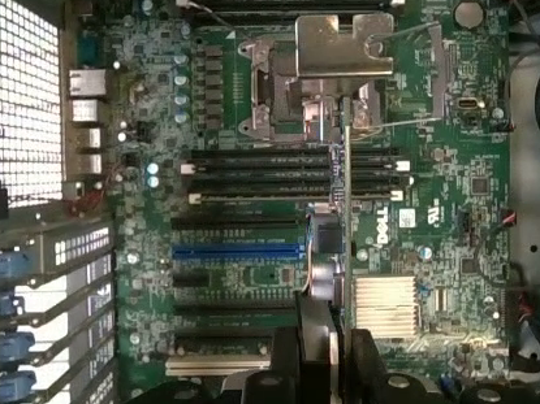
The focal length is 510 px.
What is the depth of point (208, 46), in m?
0.358
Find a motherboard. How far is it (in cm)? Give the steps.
Position in the image: (292, 203)
Edge pixels: (111, 181), (508, 161)
Apparent span = √((508 - 111)² + (181 - 161)²) = 398 px
True span ≈ 28.2 cm
Depth = focal length × true span / apparent span = 510 × 28.2 / 398 = 36.1 cm
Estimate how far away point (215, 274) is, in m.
0.367
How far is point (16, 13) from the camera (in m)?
0.269
